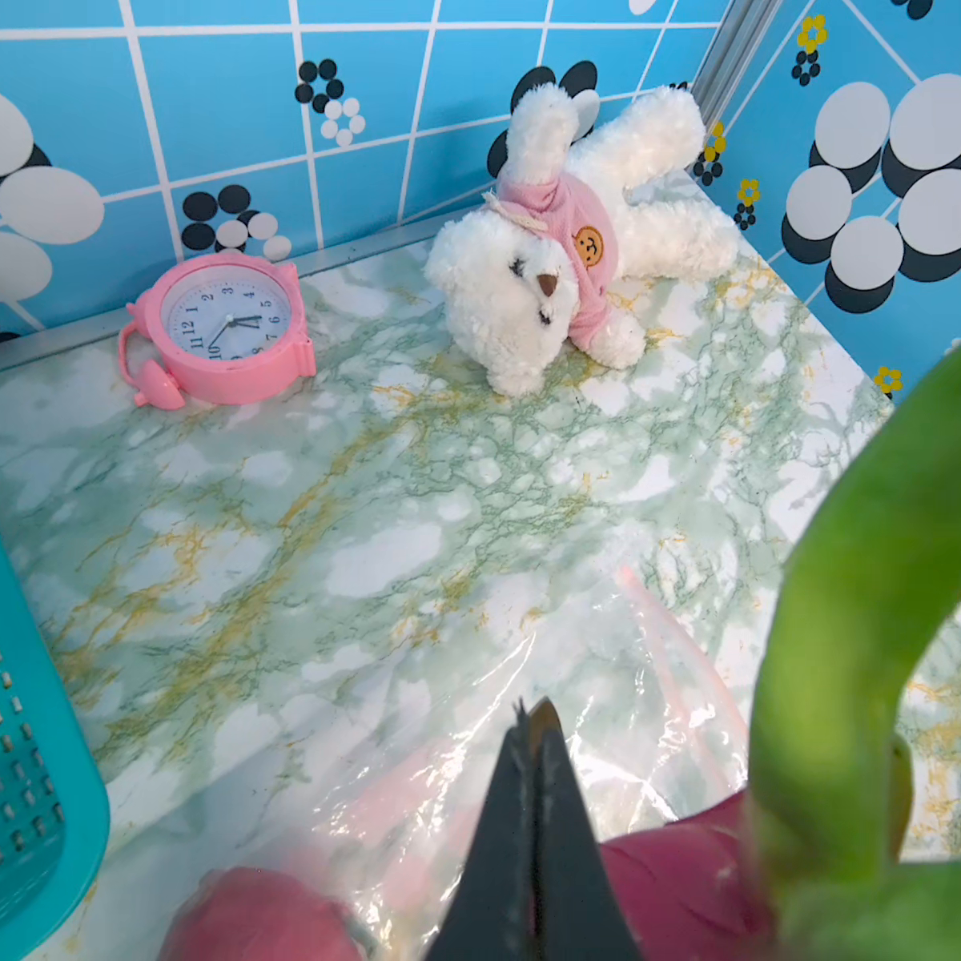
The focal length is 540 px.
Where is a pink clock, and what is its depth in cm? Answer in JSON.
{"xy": [222, 311], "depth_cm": 40.3}
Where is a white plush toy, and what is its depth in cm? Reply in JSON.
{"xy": [526, 262], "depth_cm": 41.0}
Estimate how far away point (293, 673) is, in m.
0.34
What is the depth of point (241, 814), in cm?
30.3
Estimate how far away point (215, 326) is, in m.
0.40
